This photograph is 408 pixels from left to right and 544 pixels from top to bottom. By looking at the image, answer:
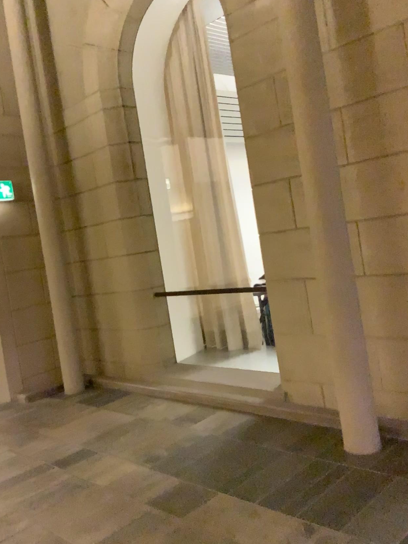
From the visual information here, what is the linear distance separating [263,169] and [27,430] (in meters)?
2.92

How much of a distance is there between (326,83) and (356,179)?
2.32 feet

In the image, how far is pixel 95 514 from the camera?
116 inches

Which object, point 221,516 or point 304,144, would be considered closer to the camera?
point 221,516

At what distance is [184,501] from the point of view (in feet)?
9.60

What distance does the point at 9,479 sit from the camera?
354 centimetres

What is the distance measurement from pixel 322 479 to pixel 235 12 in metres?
3.40

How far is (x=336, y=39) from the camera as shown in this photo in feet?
11.4

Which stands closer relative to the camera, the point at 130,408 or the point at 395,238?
the point at 395,238

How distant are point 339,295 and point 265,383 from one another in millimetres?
1683

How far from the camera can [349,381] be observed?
3.16 metres

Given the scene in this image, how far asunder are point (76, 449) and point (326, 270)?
89.0 inches

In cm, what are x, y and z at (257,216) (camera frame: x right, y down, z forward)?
(44, -45, 423)

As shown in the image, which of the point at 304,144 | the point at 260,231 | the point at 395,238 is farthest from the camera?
the point at 260,231

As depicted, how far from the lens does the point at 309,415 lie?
12.5 feet

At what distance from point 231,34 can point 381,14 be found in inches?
50.3

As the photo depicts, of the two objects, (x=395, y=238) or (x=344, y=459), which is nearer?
(x=344, y=459)

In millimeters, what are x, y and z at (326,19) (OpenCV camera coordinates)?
(830, -1701, 3486)

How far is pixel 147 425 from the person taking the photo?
166 inches

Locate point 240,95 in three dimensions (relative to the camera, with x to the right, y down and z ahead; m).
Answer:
(0.29, -1.40, 4.13)

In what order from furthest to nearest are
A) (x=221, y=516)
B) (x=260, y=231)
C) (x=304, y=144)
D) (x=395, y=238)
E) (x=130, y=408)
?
(x=130, y=408), (x=260, y=231), (x=395, y=238), (x=304, y=144), (x=221, y=516)

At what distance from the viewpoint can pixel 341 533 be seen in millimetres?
2432

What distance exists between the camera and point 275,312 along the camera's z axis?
14.0 feet
